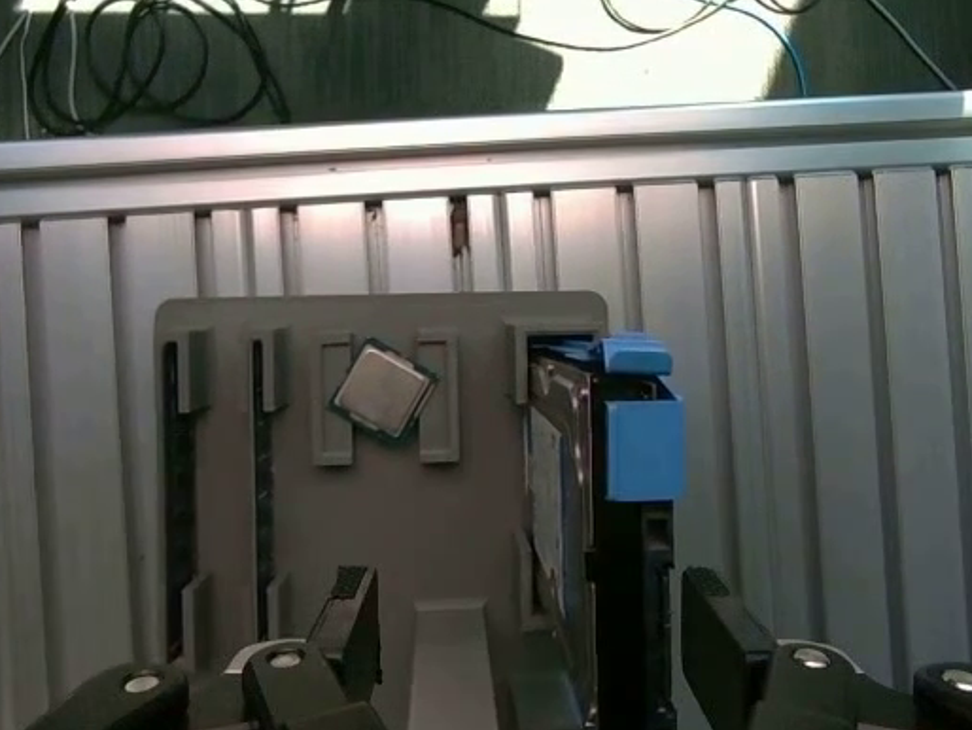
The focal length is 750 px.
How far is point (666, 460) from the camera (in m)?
0.20
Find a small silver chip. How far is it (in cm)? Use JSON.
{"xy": [386, 390], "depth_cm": 33.1}
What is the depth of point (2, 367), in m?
0.34
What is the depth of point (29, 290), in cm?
34.6
